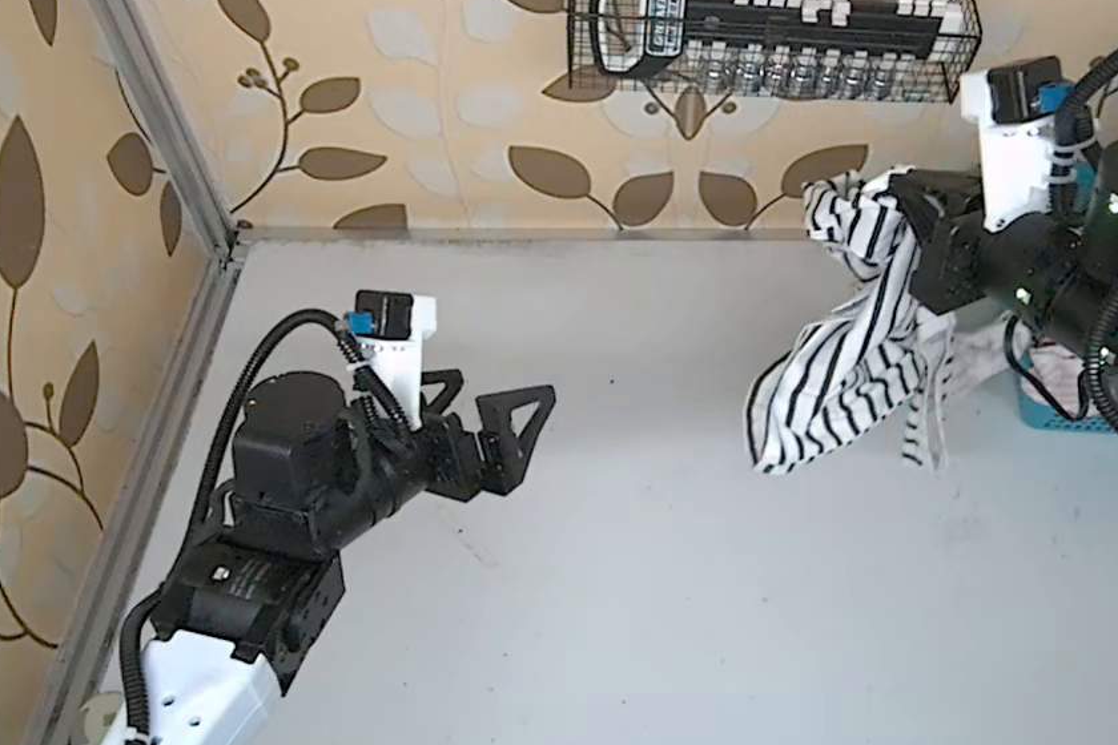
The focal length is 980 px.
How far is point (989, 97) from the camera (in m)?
0.545
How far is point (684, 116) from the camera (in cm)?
113.2
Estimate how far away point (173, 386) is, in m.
1.148
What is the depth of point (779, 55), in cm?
86.9
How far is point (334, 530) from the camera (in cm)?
59.9
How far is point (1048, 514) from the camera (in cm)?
98.1
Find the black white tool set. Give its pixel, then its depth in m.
(769, 31), 0.850 m
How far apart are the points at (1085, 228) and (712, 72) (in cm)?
46.3
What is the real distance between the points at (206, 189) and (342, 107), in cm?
22.1
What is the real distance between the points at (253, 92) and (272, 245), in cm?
20.6
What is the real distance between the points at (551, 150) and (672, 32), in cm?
33.9
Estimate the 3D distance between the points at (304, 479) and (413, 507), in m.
0.115
